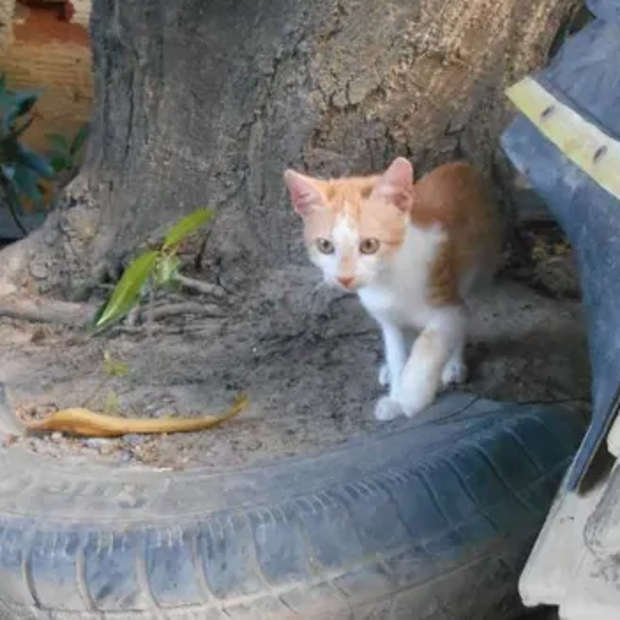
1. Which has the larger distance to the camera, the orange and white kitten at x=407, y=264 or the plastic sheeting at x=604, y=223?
the orange and white kitten
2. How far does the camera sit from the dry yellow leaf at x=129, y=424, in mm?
about 1682 mm
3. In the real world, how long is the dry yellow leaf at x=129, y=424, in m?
about 0.191 m
